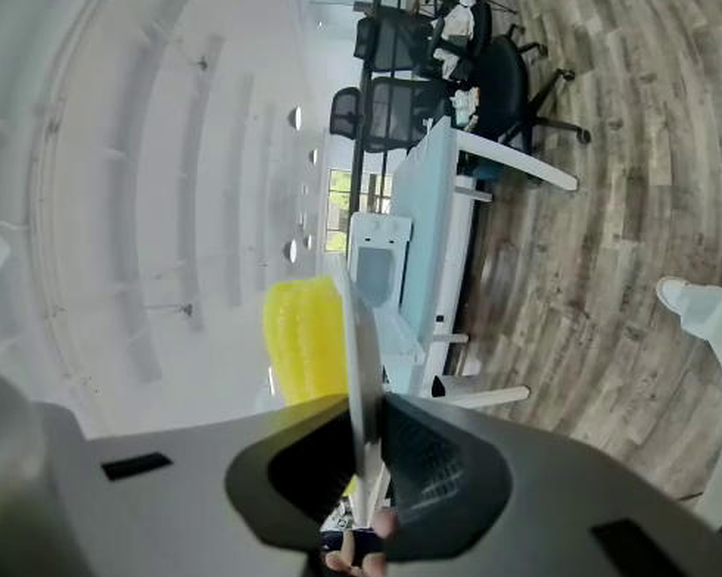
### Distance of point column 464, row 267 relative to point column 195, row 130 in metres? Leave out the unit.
4.58

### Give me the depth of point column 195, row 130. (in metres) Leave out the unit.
2.83

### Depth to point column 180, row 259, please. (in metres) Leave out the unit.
3.22

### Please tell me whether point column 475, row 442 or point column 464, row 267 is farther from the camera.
point column 464, row 267

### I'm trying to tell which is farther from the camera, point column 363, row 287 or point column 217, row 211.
point column 217, row 211

